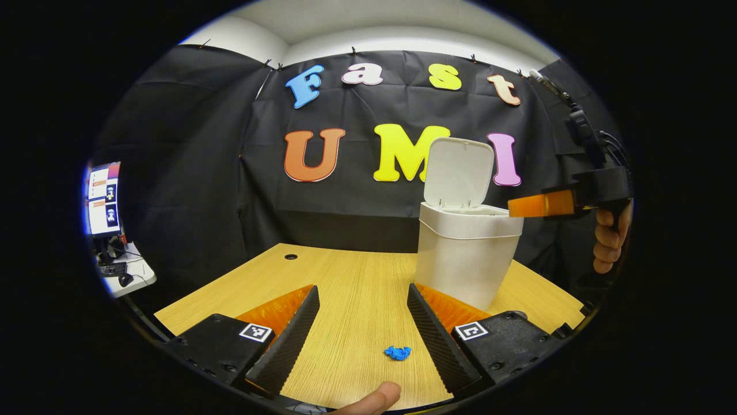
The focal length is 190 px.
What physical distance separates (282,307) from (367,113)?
0.89 m

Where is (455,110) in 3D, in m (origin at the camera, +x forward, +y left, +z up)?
(0.733, -0.456, 0.597)

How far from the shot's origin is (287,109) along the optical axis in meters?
0.75

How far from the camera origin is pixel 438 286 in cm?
29.7

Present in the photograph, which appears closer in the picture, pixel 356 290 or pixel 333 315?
pixel 333 315

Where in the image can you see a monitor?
(103, 199)

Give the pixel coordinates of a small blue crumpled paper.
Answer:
(397, 353)

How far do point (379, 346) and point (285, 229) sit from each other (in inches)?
27.31

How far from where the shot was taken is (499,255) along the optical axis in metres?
0.26

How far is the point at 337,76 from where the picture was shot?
0.72 metres

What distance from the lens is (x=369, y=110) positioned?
0.74 m

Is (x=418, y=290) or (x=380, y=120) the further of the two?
(x=380, y=120)

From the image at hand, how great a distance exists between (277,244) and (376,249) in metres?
0.48

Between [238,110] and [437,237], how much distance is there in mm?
1037

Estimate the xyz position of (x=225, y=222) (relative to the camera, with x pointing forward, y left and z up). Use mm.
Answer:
(673, 654, -49)

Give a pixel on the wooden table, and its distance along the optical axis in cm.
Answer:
(345, 276), 54.1 cm

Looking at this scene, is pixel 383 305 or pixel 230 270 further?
pixel 230 270

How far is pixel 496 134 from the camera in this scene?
68.6 cm

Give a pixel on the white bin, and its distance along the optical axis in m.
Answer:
[466, 260], 0.272 m

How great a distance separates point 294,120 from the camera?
75.2 centimetres

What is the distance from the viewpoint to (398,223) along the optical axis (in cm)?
77.6
